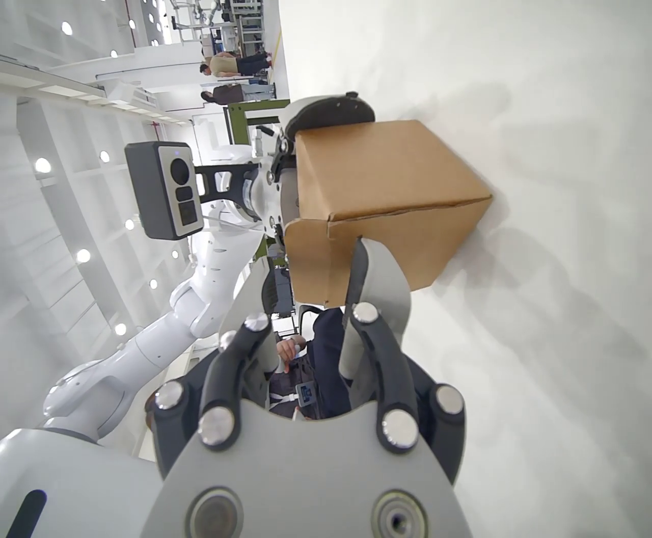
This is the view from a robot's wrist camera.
> Of pixel column 161, row 19 and pixel column 446, row 399, which one is farther from the camera?
1. pixel column 161, row 19
2. pixel column 446, row 399
1.
> What's the camera's distance to pixel column 466, row 465?
1. 14 inches
2. 3 inches
3. 6 inches
3.
> How much distance separates the camera from pixel column 297, row 234?
1. 9 inches
2. 19 inches
3. 4 inches
4. 41 inches
3.
> Which of pixel column 142, row 30 or pixel column 98, row 451 is the shorter distance from the camera?
1. pixel column 98, row 451
2. pixel column 142, row 30
1.
> How far into the scene is pixel column 244, row 66, counting from the camera?
1. 162 inches
2. 74 inches
3. 351 inches
1.
